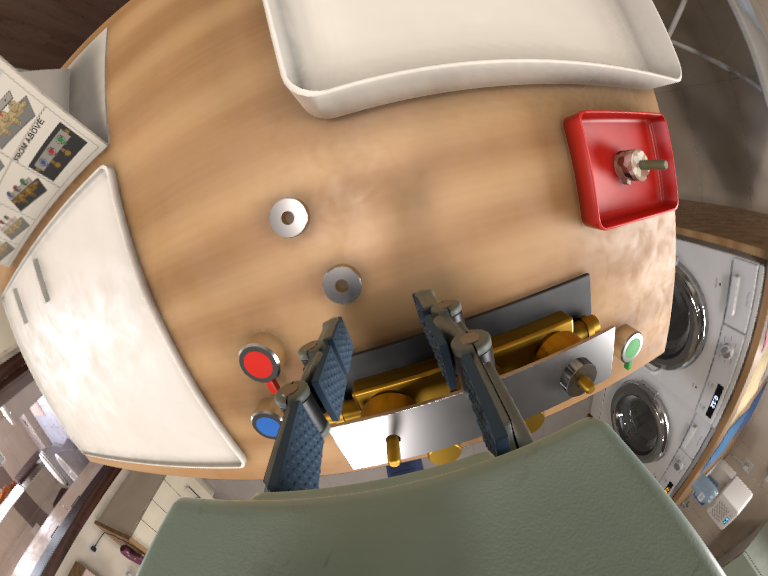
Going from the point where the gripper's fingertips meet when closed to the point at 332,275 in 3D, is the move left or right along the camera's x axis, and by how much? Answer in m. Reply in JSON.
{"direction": "left", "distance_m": 0.040}

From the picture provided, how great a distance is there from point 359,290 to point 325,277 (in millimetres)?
29

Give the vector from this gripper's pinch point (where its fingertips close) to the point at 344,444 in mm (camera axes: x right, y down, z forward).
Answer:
(-31, 98, 41)

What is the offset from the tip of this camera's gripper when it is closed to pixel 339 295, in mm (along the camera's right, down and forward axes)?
(-36, -21, 67)

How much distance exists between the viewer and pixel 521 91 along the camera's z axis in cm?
19.8

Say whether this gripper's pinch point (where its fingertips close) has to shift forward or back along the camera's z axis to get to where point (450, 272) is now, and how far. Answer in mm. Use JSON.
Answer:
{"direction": "forward", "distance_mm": 77}

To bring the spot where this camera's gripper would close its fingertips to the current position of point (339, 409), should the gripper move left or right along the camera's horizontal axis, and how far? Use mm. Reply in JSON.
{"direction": "left", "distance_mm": 20}

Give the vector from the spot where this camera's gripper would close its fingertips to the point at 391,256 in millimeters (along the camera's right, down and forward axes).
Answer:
(7, -54, 71)

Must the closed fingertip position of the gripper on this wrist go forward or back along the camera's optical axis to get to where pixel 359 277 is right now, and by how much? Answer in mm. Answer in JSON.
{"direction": "forward", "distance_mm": 64}

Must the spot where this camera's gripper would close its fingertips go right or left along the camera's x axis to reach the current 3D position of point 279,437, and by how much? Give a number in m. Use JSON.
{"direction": "left", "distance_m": 0.035}

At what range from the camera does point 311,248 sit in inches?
9.25

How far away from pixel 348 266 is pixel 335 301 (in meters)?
0.031

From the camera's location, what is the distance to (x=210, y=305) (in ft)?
0.808

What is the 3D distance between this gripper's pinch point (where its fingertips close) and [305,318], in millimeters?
110

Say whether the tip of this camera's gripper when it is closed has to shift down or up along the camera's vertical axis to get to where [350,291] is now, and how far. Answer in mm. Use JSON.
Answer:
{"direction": "up", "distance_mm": 25}

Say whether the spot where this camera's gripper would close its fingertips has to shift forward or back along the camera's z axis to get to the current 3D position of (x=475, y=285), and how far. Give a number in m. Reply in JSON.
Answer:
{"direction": "forward", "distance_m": 0.081}

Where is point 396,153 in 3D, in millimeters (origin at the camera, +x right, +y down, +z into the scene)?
(10, -107, 215)

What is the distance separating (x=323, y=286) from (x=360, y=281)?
0.030 m

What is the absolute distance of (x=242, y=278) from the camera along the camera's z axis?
0.787 feet

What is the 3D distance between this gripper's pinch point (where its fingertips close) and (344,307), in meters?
0.090
